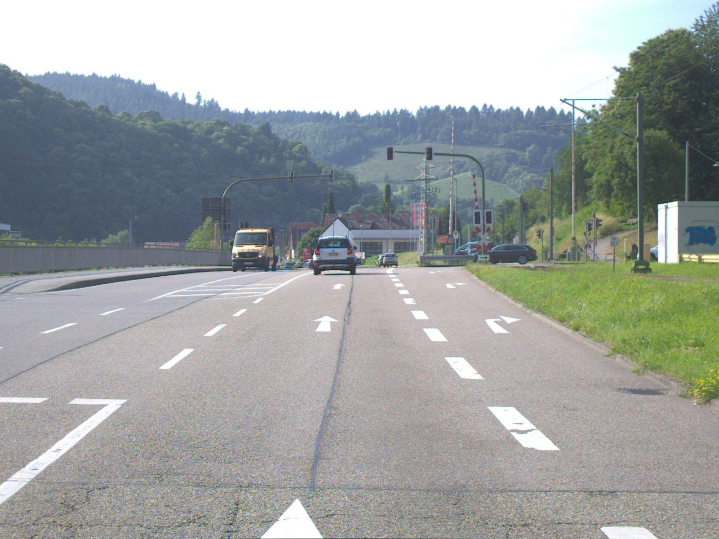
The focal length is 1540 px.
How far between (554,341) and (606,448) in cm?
1061

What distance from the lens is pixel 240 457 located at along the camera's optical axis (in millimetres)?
10219

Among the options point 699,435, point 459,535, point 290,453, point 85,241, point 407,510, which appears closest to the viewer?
point 459,535

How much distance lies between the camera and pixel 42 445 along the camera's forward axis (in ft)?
34.2

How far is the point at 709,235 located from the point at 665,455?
204 ft

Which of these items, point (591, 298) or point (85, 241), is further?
point (85, 241)

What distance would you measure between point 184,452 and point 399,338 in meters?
11.6

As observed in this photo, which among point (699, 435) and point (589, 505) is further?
point (699, 435)

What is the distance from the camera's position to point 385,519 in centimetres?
820

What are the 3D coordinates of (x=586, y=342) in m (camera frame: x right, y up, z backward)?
(3.18, -1.02, -21.63)

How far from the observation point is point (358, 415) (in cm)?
1275

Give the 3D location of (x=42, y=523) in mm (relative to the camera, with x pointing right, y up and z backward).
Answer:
(-1607, -1277, -7781)

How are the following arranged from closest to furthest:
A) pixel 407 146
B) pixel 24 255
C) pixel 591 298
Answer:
pixel 591 298 → pixel 24 255 → pixel 407 146

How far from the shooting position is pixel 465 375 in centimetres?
1661

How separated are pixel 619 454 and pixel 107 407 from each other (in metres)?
4.39

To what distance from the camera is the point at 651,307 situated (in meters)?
23.1

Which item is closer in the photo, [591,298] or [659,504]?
[659,504]

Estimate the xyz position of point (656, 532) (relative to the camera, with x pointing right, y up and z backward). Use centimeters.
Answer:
(153, -135, -798)

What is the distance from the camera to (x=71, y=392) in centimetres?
1382

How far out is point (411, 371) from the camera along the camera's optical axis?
1698 cm

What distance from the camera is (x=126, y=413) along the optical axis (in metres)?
12.4

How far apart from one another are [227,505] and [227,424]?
11.5ft

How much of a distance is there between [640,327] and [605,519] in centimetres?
1287
